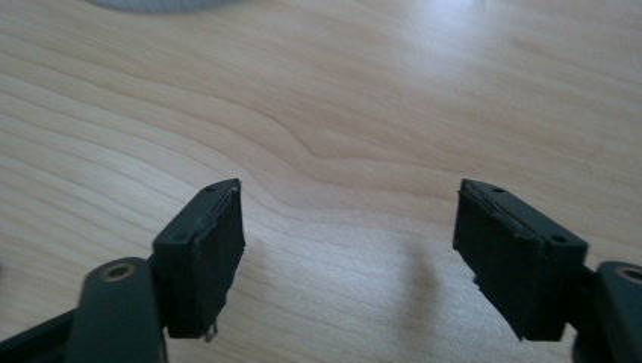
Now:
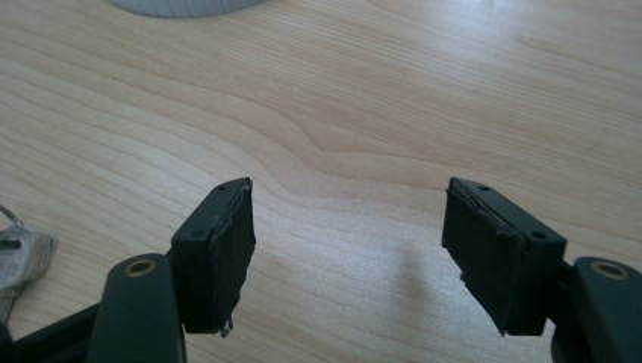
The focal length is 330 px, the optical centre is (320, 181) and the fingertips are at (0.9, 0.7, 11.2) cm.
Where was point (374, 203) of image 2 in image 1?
[375, 214]
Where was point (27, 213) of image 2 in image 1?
out of view
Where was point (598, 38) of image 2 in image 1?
[590, 43]
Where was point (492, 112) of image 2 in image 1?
[492, 116]
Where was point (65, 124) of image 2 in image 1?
[19, 129]
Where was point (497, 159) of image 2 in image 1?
[501, 165]
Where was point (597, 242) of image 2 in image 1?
[609, 251]
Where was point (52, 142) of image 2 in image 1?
[2, 150]
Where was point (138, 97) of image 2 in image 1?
[106, 98]
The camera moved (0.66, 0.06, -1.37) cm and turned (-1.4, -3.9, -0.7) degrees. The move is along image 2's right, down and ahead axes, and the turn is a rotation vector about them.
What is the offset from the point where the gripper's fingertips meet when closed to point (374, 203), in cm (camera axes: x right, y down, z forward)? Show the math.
Match in image 1: (375, 214)
Lens distortion: small
With the camera's turn undone = (375, 214) rotated by (1.4, 3.9, 0.7) degrees = (398, 207)
Parallax in x = 398 - 374 = 24 px
Pixels from centre = 398 - 320 = 78 px
Depth = (focal length * move right - pixels from centre * move ahead) / parallax = (330 * 0.66 - 78 * (-1.37)) / 24 = (217.8 - (-106.86)) / 24 = 324.66 / 24 = 13.5 cm
Right of the camera = (x - centre x) * depth / focal length = (374 - 320) * 13.5 / 330 = 2.2 cm
Down from the camera = (y - centre y) * depth / focal length = (203 - 181) * 13.5 / 330 = 0.9 cm
Offset = (right, down, depth) - fingertips = (2.2, 0.9, 13.5) - (0.9, 0.7, 11.2) = (1.3, 0.2, 2.3) cm
Between the fingers? no
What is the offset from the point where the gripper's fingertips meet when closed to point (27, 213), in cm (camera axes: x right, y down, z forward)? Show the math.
Match in image 1: out of view, so can't triangulate
Depth ~ 14.0 cm
Right of the camera = (x - centre x) * depth / focal length = (27 - 320) * 14.0 / 330 = -12.4 cm
Down from the camera = (y - centre y) * depth / focal length = (213 - 181) * 14.0 / 330 = 1.4 cm
Offset = (right, down, depth) - fingertips = (-12.4, 1.4, 14.0) - (0.9, 0.7, 11.2) = (-13.3, 0.7, 2.8) cm
Between the fingers? no
